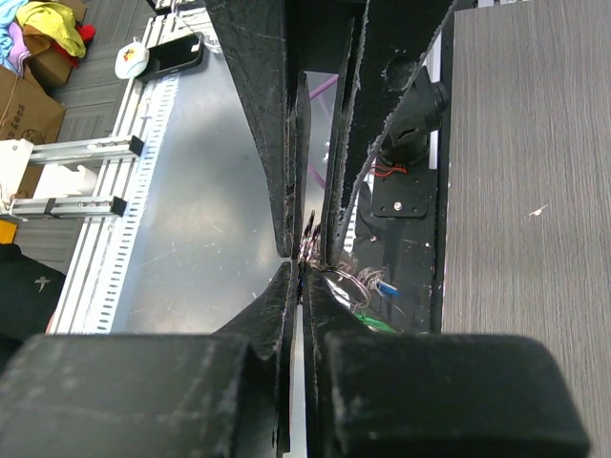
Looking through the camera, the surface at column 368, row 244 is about 0.475 metres away.
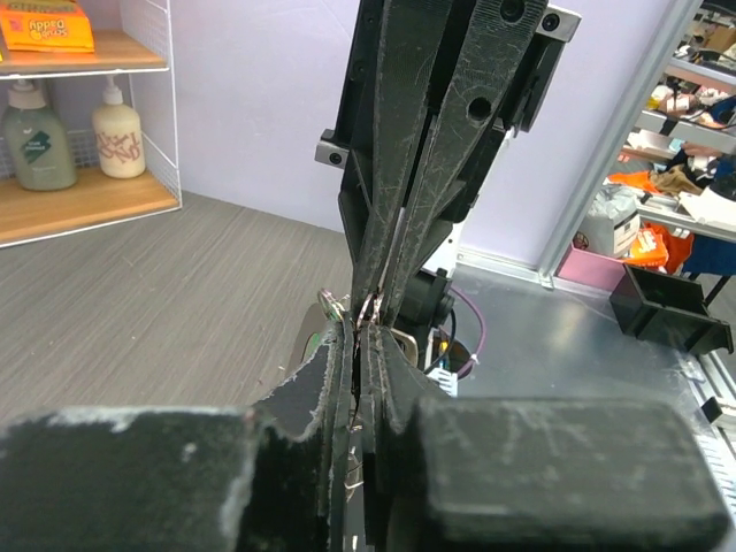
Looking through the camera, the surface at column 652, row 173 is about 1.579 metres away.
